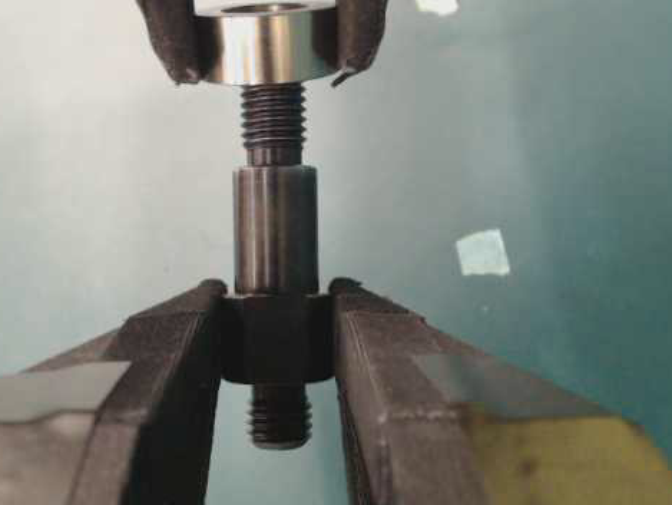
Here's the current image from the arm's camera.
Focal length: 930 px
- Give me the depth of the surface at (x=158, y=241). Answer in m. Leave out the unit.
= 0.239
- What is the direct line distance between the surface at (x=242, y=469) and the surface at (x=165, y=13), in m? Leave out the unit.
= 0.108
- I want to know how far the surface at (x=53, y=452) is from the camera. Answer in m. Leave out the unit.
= 0.072
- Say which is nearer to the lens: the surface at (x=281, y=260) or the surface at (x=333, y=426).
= surface at (x=281, y=260)
